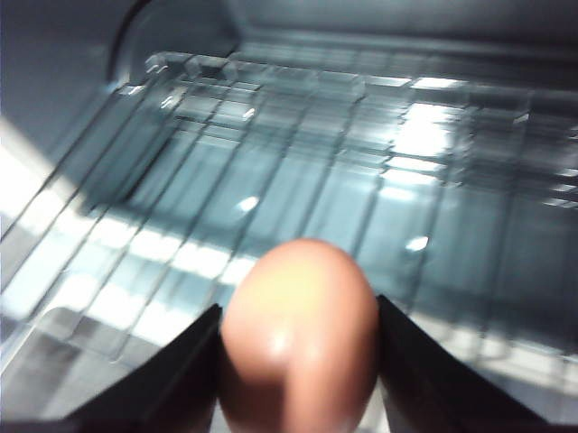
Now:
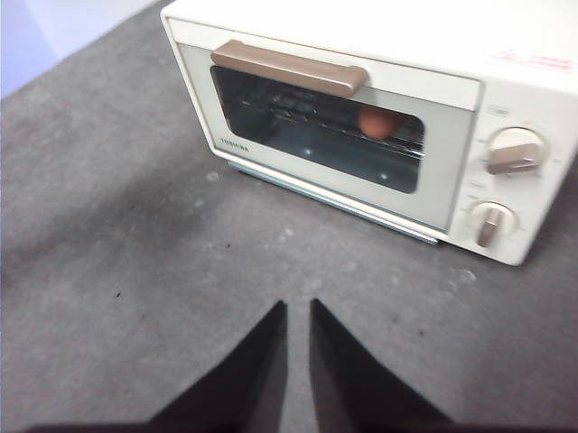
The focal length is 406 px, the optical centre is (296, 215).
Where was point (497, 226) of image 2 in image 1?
out of view
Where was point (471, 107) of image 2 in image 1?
out of view
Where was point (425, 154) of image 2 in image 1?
out of view
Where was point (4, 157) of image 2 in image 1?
out of view
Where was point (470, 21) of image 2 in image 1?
out of view
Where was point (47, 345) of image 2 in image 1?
out of view
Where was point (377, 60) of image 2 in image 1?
out of view
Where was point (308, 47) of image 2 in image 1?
out of view
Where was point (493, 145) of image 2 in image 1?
out of view
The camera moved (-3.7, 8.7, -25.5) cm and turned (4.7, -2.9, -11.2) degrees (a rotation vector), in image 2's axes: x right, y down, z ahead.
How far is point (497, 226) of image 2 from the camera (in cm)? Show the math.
Match in image 1: out of view, so can't triangulate
Depth by eye ≈ 32.1 cm
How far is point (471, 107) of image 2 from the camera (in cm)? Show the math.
Match in image 1: out of view, so can't triangulate
Depth by eye ≈ 27.6 cm
